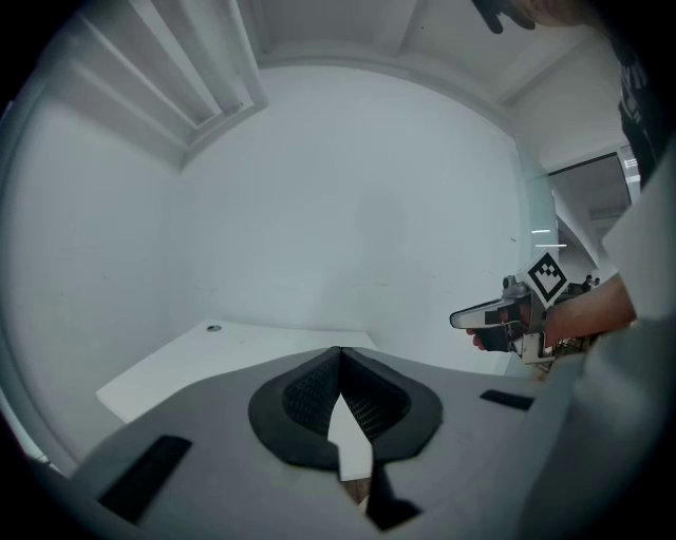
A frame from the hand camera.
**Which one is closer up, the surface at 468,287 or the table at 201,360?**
Should be the table at 201,360.

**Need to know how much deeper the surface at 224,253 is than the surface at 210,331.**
Depth difference is 0.165 metres.

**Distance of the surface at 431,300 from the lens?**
Roughly 0.790 metres.

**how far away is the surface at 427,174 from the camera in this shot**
Estimated at 0.746 metres.

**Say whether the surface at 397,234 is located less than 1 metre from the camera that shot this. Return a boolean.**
True

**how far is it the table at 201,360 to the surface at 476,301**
About 1.376 metres apart.

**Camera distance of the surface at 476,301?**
Roughly 0.812 metres.

